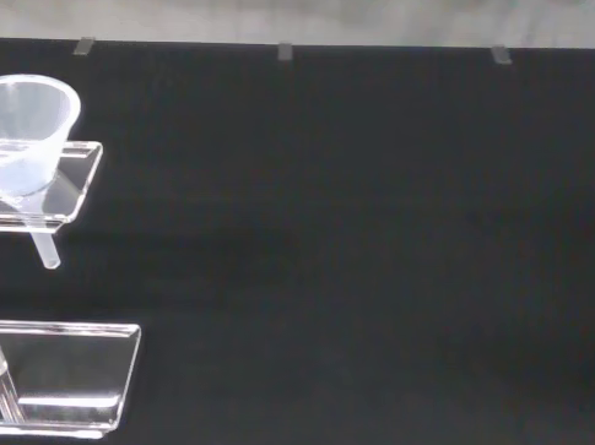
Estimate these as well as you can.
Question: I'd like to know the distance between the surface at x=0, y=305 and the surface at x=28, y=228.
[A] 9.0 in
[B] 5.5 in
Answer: A

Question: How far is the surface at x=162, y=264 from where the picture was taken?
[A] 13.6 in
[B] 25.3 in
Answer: B

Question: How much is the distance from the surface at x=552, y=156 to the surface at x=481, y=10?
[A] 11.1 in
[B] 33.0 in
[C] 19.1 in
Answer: C

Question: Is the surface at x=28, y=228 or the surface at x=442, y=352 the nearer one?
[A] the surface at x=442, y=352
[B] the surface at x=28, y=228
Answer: B

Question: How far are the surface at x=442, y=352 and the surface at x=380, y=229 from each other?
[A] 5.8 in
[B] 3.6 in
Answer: A

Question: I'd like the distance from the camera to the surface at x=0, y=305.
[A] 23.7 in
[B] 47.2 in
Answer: A

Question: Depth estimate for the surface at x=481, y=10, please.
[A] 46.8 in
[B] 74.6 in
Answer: A

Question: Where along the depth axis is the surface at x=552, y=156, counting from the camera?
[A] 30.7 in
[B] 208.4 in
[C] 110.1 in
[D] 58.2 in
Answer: A

